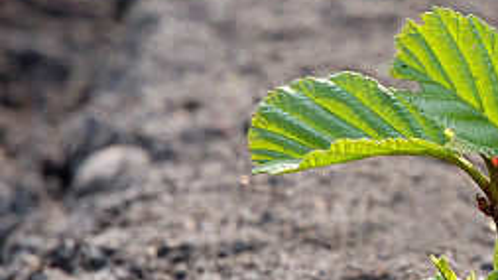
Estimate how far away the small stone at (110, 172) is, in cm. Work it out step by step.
Opposite edges: (72, 177), (149, 159)
True span ≈ 2.6 cm
Apparent span = √((149 - 72)² + (177 - 159)²) = 79 px
Focal length ≈ 8110 px
Depth = focal length × true span / apparent span = 8110 × 2.6 / 79 = 266.9 cm
